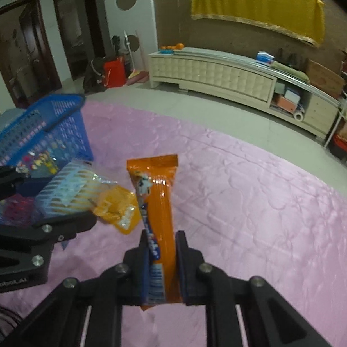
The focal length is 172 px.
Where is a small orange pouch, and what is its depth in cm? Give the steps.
Location: (120, 208)
Endpoints: (108, 223), (129, 190)
Size in pixels = sqrt((129 - 108)^2 + (223 - 190)^2) = 39 px
Actual size ≈ 5.5 cm
Distance from the camera = focal length * actual size / size in pixels = 172 * 5.5 / 39 = 24.3 cm
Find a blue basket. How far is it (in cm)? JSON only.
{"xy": [49, 132], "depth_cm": 16.4}
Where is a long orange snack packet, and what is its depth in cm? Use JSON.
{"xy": [159, 202], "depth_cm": 9.5}
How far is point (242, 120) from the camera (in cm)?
105.0
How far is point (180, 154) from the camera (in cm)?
29.1
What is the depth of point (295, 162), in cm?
81.6
